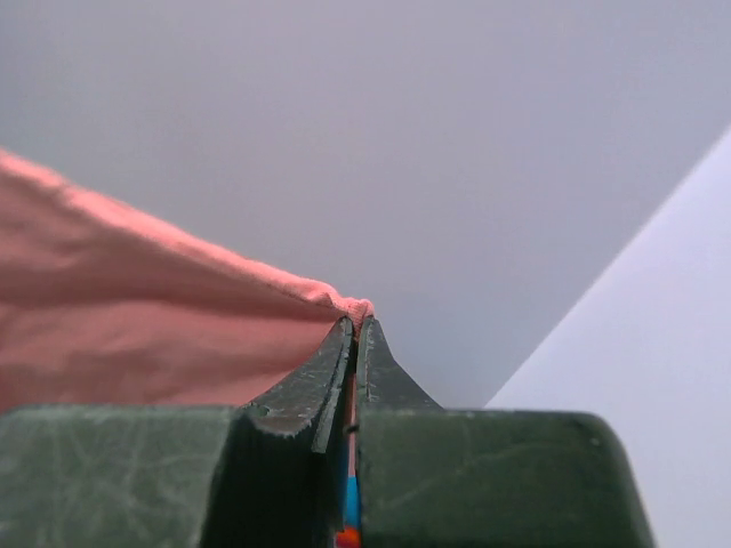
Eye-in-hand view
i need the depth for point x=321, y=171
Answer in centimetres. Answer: ~69.3 cm.
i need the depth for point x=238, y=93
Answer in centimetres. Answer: ~65.3 cm.
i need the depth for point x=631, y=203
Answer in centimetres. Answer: ~61.0 cm.
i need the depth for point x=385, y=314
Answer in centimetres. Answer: ~83.0 cm.
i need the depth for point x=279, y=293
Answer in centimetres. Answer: ~14.8 cm.
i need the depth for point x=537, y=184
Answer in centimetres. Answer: ~62.6 cm.
